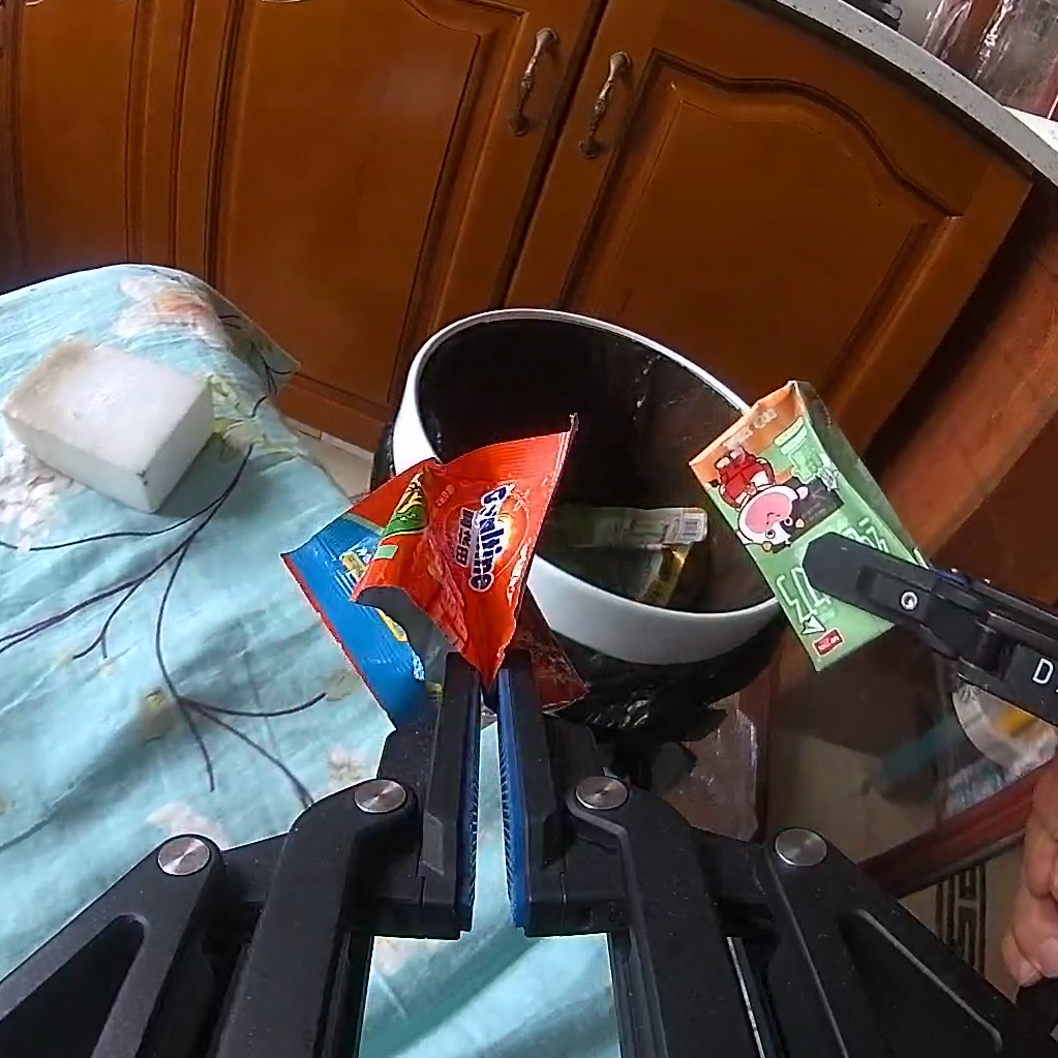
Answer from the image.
Judging by the image, how wide do you think the red snack wrapper at (451,563) is in cm? Answer: 3.0 centimeters
If you measured from the camera, would the red snack wrapper at (451,563) or the teal floral cloth be closer? Answer: the red snack wrapper
I'd like the real length of the red snack wrapper at (451,563), please. Measure in cm. Answer: 4.5 centimeters
